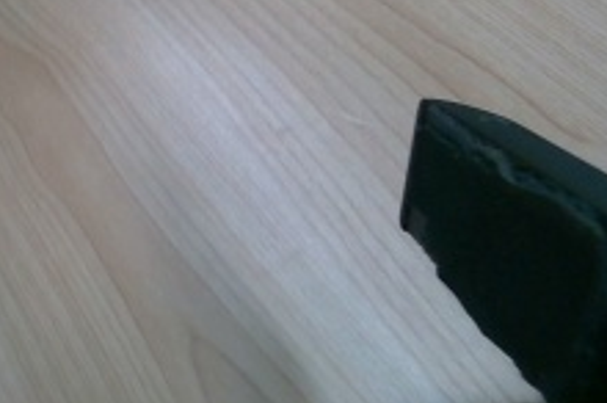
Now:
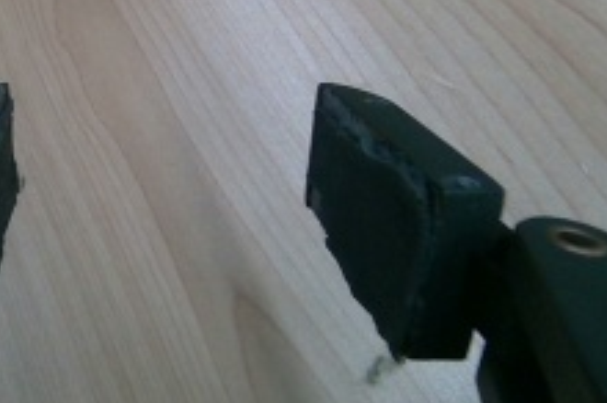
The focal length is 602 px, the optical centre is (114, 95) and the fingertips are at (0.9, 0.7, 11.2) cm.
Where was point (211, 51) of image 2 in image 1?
[145, 111]
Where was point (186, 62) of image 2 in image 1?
[123, 123]
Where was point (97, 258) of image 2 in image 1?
[57, 319]
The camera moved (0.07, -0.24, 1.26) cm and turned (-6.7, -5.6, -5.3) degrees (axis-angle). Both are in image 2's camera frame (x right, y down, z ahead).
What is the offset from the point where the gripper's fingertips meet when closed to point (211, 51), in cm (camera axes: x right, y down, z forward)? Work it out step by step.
Match in image 1: (145, 111)
Lens distortion: small
With the camera's turn undone = (145, 111) rotated by (6.7, 5.6, 5.3) degrees = (206, 46)
Shift in x = 206 - 211 = -5 px, too small to triangulate
Depth: about 18.9 cm
Right of the camera = (x - centre x) * depth / focal length = (211 - 114) * 18.9 / 602 = 3.0 cm
Down from the camera = (y - centre y) * depth / focal length = (51 - 95) * 18.9 / 602 = -1.4 cm
Offset = (right, down, depth) - fingertips = (3.0, -1.4, 18.9) - (0.9, 0.7, 11.2) = (2.1, -2.1, 7.7) cm
Between the fingers? no
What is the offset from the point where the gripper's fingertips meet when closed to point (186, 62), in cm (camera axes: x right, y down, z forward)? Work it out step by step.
Match in image 1: (123, 123)
Lens distortion: small
With the camera's turn undone = (123, 123) rotated by (6.7, 5.6, 5.3) degrees = (183, 56)
Shift in y = 56 - 62 = -6 px, too small to triangulate
Depth: about 18.9 cm
Right of the camera = (x - centre x) * depth / focal length = (186 - 114) * 18.9 / 602 = 2.3 cm
Down from the camera = (y - centre y) * depth / focal length = (62 - 95) * 18.9 / 602 = -1.0 cm
Offset = (right, down, depth) - fingertips = (2.3, -1.0, 18.9) - (0.9, 0.7, 11.2) = (1.4, -1.7, 7.7) cm
Between the fingers? no
